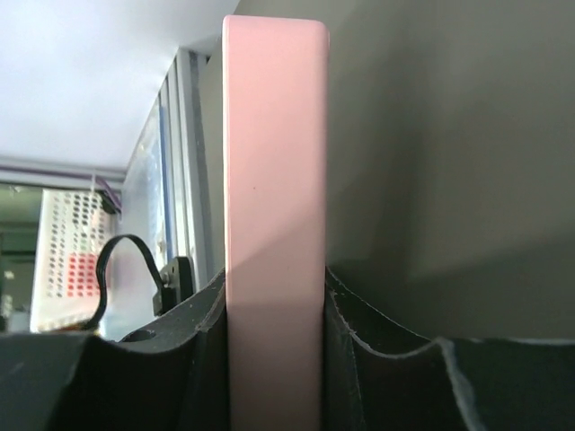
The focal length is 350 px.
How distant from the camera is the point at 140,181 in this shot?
1.507 ft

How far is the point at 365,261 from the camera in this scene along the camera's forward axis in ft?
0.42

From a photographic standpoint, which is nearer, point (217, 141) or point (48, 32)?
point (217, 141)

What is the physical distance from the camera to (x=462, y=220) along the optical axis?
98 mm

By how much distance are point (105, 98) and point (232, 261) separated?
16.14 inches

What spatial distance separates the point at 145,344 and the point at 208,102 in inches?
9.41

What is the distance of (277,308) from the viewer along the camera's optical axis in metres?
0.09

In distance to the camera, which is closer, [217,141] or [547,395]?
[547,395]

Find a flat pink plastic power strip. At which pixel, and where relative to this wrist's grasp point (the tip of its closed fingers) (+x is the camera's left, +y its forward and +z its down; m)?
[274,179], offset (-0.001, -0.064, -0.030)

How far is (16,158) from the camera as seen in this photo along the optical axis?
0.49 metres

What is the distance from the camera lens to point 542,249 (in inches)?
3.19

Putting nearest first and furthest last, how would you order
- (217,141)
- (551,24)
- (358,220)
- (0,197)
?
1. (551,24)
2. (358,220)
3. (217,141)
4. (0,197)

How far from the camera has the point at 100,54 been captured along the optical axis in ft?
1.15

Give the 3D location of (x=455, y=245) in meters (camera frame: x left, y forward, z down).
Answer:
(-0.048, 0.099, 0.008)

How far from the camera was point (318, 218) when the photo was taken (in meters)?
0.09

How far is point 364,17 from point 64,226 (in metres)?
0.61

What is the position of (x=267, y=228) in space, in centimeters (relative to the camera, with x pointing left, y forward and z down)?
(0.5, 8.7, 0.2)

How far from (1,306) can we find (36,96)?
2.97m
